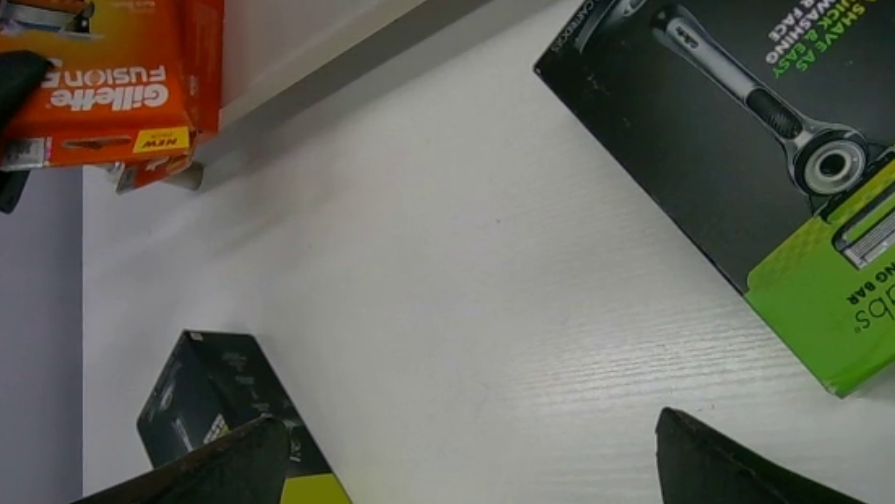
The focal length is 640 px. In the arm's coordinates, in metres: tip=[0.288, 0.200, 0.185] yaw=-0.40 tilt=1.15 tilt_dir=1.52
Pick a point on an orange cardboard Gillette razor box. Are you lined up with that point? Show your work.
Orange cardboard Gillette razor box: at (122, 98)
Going straight down, the gripper lands at: (714, 435)
Error right in the picture: about -0.271 m
Error up in the picture: about 0.195 m
Picture right, in the arm's axes = (cos(yaw), sin(yaw)) = (cos(-0.40), sin(-0.40)) = (0.921, -0.389)
Picture up, in the arm's axes = (-sin(yaw), cos(yaw)) = (0.389, 0.921)
Move = error right * picture right + error up * picture up = -0.271 * (0.921, -0.389) + 0.195 * (0.389, 0.921) = (-0.174, 0.285) m
Target = tip + move = (0.288, 0.200) + (-0.174, 0.285) = (0.114, 0.485) m
Distance to move = sqrt((-0.174)^2 + 0.285^2) = 0.334 m
Lined up (within 0.02 m)? 0.334 >= 0.02, so no
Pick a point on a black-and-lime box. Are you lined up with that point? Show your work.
Black-and-lime box: at (808, 119)
Going straight down, the gripper lands at: (714, 435)
Error right in the picture: about 0.060 m
Error up in the picture: about 0.100 m
Picture right, in the arm's axes = (cos(yaw), sin(yaw)) = (cos(-0.40), sin(-0.40)) = (0.921, -0.389)
Picture up, in the arm's axes = (-sin(yaw), cos(yaw)) = (0.389, 0.921)
Move = error right * picture right + error up * picture up = 0.060 * (0.921, -0.389) + 0.100 * (0.389, 0.921) = (0.094, 0.069) m
Target = tip + move = (0.288, 0.200) + (0.094, 0.069) = (0.382, 0.269) m
Distance to move = sqrt(0.094^2 + 0.069^2) = 0.117 m
Lined up (within 0.02 m)? 0.117 >= 0.02, so no
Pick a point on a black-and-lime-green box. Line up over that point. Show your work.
Black-and-lime-green box: at (216, 384)
Going straight down, the gripper lands at: (714, 435)
Error right in the picture: about -0.299 m
Error up in the picture: about 0.040 m
Picture right, in the arm's axes = (cos(yaw), sin(yaw)) = (cos(-0.40), sin(-0.40)) = (0.921, -0.389)
Picture up, in the arm's axes = (-sin(yaw), cos(yaw)) = (0.389, 0.921)
Move = error right * picture right + error up * picture up = -0.299 * (0.921, -0.389) + 0.040 * (0.389, 0.921) = (-0.260, 0.153) m
Target = tip + move = (0.288, 0.200) + (-0.260, 0.153) = (0.028, 0.353) m
Distance to move = sqrt((-0.260)^2 + 0.153^2) = 0.302 m
Lined up to begin with (within 0.02 m)? 0.302 >= 0.02, so no
